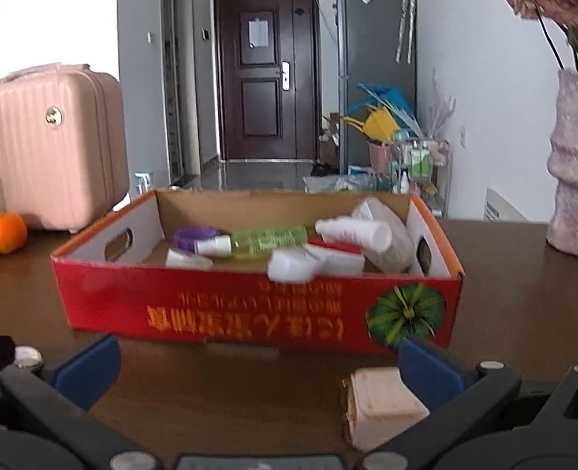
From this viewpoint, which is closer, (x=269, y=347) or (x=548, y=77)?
(x=269, y=347)

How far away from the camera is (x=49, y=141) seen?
52.0 cm

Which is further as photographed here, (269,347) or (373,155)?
(373,155)

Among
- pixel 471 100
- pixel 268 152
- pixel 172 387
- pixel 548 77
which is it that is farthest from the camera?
pixel 268 152

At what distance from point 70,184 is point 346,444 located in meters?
0.497

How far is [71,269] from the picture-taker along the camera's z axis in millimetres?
320

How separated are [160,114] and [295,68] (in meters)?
1.830

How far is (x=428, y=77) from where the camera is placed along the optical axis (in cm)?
246.5

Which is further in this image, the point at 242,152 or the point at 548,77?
the point at 242,152

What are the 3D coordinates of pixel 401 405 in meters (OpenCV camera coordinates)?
(0.065, 0.096, 0.224)

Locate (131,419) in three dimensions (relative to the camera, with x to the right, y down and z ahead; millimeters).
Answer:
(-102, 122, 251)

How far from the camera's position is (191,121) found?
13.196 ft

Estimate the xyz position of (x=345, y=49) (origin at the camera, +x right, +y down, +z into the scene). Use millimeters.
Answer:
(413, -1307, 2828)

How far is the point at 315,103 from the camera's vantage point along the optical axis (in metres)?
4.632

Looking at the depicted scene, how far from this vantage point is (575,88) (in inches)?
16.99

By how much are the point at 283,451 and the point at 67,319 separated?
23.3cm

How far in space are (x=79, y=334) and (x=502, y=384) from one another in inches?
14.03

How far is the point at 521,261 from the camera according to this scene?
1.579 ft

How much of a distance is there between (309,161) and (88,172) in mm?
4408

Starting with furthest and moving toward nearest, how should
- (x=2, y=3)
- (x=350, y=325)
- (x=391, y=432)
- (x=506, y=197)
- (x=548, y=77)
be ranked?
(x=2, y=3) > (x=506, y=197) > (x=548, y=77) > (x=350, y=325) > (x=391, y=432)

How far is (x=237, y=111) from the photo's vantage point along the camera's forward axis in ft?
15.635

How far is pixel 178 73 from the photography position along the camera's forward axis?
3.849 meters

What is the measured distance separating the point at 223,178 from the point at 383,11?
2.229 m
